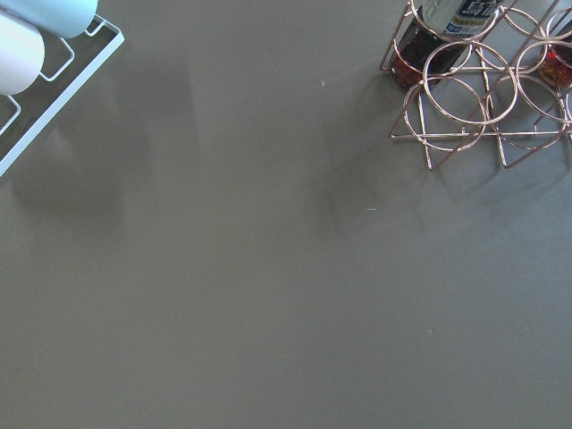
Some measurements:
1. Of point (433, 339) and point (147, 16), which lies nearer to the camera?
Point (433, 339) is in front.
